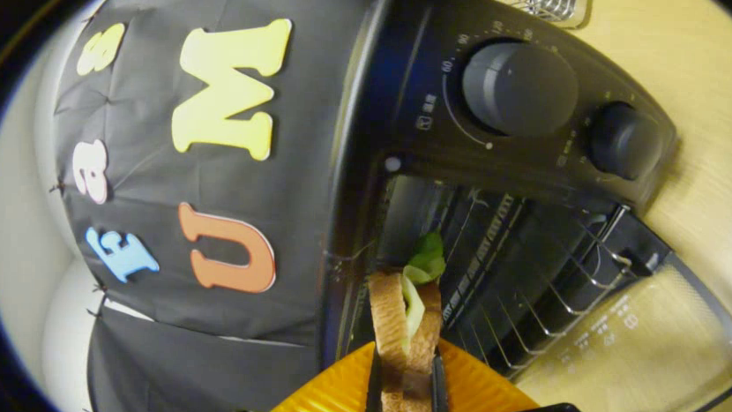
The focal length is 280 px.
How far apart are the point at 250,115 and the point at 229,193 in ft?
0.704

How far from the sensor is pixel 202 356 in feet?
2.394

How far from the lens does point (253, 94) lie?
534mm

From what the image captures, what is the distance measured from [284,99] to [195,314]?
2.713 feet

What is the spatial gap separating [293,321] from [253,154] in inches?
21.79

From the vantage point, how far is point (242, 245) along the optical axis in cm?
67.7

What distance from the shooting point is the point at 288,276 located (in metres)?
0.704

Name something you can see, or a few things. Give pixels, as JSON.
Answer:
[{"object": "black toaster oven", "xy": [512, 129]}, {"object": "light wooden table", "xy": [716, 112]}]

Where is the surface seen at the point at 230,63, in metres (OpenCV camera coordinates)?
(-0.317, -0.369, 0.503)

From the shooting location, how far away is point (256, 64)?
0.505m

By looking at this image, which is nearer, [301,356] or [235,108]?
[235,108]

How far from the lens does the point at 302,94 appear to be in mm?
530

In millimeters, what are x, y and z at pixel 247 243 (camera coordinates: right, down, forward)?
(-305, 103, 674)

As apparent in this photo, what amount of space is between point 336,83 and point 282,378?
950 mm

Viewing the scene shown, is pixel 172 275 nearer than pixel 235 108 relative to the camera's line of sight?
No

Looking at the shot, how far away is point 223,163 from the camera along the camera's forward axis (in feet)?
1.964

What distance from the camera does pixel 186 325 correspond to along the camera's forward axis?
0.799 meters
